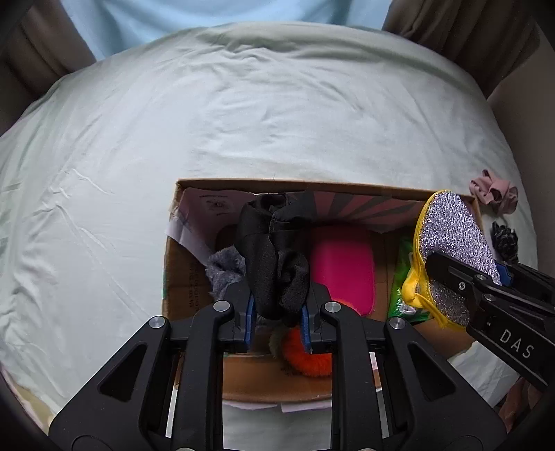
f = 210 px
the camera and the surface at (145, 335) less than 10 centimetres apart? Yes.
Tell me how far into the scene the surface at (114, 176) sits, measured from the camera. About 26.8 centimetres.
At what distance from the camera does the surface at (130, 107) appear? About 31.7 centimetres.
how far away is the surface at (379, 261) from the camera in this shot About 24.1 centimetres.
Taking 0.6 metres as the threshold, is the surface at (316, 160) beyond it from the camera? No.
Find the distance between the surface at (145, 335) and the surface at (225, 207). About 14.9 centimetres.
